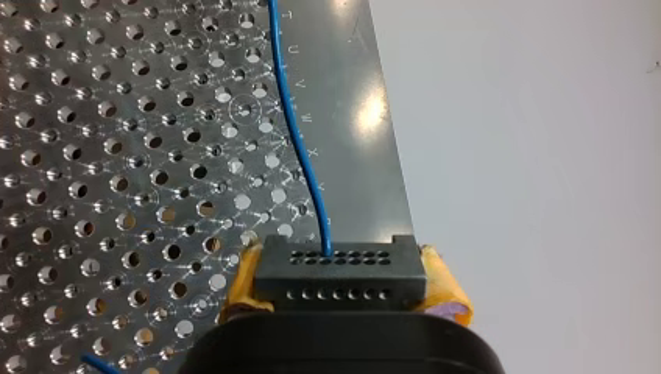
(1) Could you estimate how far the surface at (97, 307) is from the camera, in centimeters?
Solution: I'd estimate 23.8 cm.
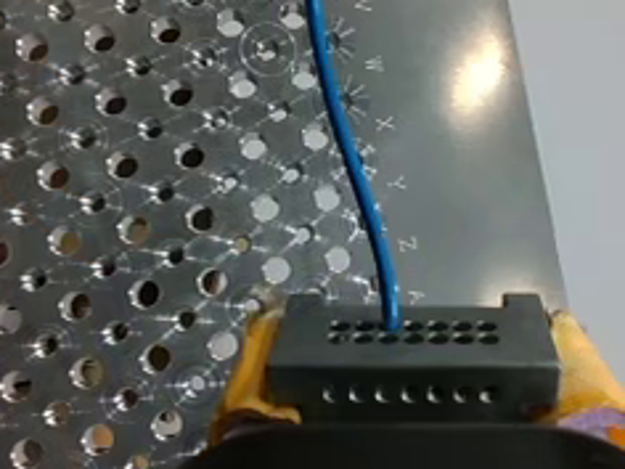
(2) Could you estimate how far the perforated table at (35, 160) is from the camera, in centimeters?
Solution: I'd estimate 25.2 cm.
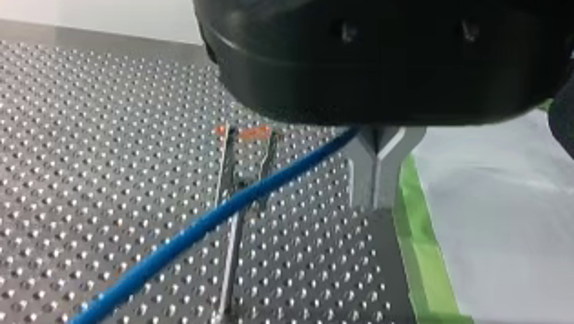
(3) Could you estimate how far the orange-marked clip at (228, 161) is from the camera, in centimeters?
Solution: I'd estimate 33.7 cm.
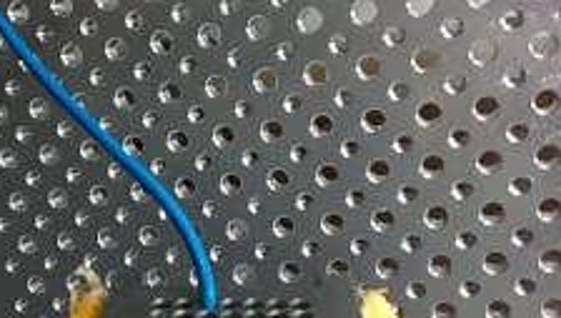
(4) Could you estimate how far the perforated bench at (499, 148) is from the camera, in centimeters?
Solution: I'd estimate 28.8 cm.
